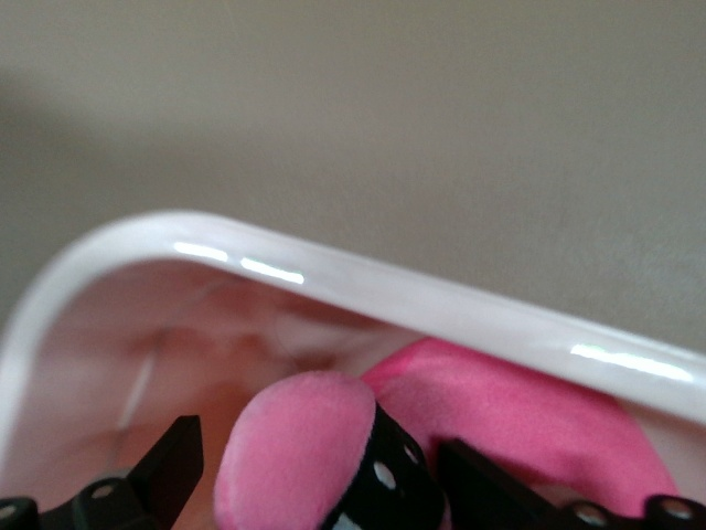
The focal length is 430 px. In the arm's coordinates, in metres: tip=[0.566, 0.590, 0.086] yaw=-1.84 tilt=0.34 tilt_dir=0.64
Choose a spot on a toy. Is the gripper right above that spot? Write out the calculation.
Toy: at (297, 441)
Going straight down, the gripper lands at: (327, 422)
Gap right in the image ~ 0.005 m (as if seen from straight overhead; perspective puts the point's pixel left of the landing spot)
Gap up in the image ~ 0.007 m (as if seen from straight overhead; perspective puts the point's pixel below the landing spot)
Image right, in the arm's axes = (cos(yaw), sin(yaw)) = (cos(-1.84), sin(-1.84)) = (-0.266, -0.964)
Image up, in the arm's axes = (-sin(yaw), cos(yaw)) = (0.964, -0.266)
Move = gap right * image right + gap up * image up = 0.005 * (-0.266, -0.964) + 0.007 * (0.964, -0.266) = (0.005, -0.007) m
New position = tip + move = (0.566, 0.590) + (0.005, -0.007) = (0.571, 0.583) m
Distance to move = sqrt(0.005**2 + (-0.007)**2) = 0.009 m
Lined up (within 0.02 m)? 0.009 < 0.02, so yes
